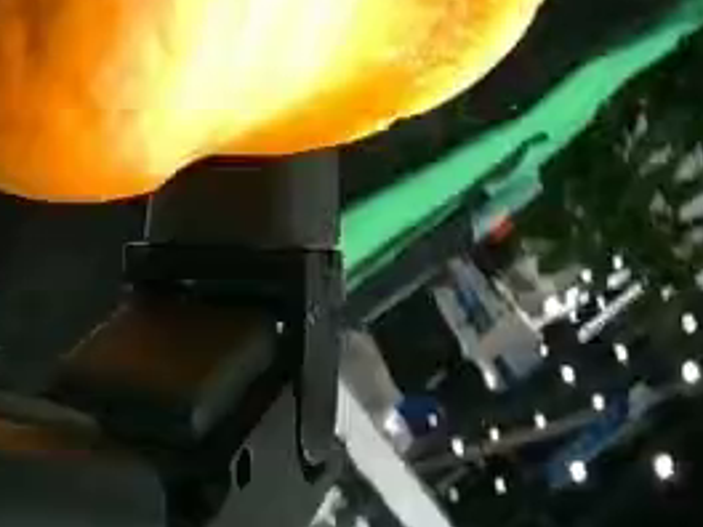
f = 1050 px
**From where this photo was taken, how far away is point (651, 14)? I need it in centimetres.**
97.5 centimetres.

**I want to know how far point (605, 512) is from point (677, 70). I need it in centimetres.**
263.4 centimetres.

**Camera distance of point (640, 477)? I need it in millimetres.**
5540 millimetres.

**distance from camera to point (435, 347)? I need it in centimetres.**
376.5 centimetres.

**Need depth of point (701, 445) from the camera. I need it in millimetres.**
5353 millimetres.

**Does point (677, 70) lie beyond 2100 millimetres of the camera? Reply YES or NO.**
YES.

